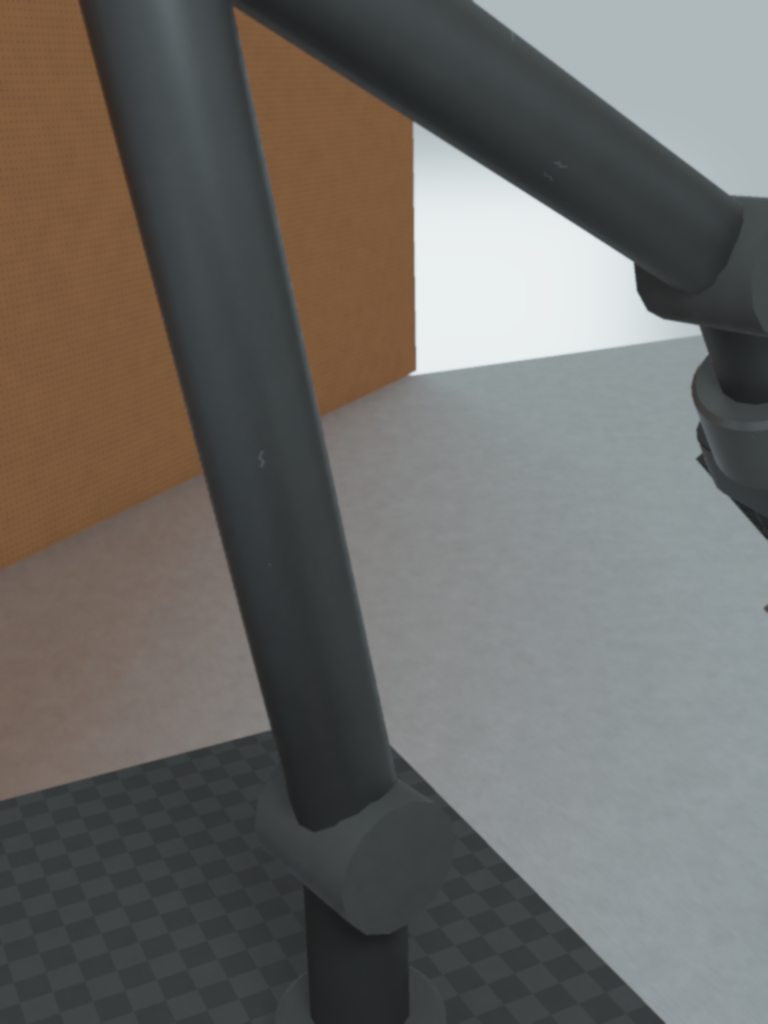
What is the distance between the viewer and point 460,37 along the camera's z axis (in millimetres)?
406

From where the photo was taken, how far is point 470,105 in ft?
1.38

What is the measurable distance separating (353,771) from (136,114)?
25.6 cm

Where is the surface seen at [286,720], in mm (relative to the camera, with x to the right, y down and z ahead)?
(-38, 81, 465)

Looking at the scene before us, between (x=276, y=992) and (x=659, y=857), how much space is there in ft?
4.84

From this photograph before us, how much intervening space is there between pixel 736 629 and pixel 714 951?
1123mm

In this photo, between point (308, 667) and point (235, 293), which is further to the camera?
point (308, 667)

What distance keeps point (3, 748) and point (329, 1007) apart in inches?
77.01

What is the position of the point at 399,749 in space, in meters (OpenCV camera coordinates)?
(0.030, 0.453, 2.290)

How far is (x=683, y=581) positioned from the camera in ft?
9.90

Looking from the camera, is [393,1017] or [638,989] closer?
[393,1017]

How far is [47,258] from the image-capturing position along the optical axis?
125.67 inches

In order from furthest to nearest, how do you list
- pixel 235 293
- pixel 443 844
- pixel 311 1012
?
pixel 311 1012 → pixel 443 844 → pixel 235 293

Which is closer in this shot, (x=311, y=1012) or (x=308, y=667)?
(x=308, y=667)

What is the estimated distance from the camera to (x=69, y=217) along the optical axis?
3.24m

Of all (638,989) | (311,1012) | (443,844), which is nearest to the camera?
(443,844)

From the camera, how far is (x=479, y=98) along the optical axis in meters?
0.42

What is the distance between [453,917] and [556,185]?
0.40m

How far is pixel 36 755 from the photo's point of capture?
2301 millimetres

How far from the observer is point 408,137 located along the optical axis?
16.132 feet

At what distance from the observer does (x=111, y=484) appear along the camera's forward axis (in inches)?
139.80

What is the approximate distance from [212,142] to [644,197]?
188mm

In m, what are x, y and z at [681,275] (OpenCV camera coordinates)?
(0.127, -0.101, 0.514)
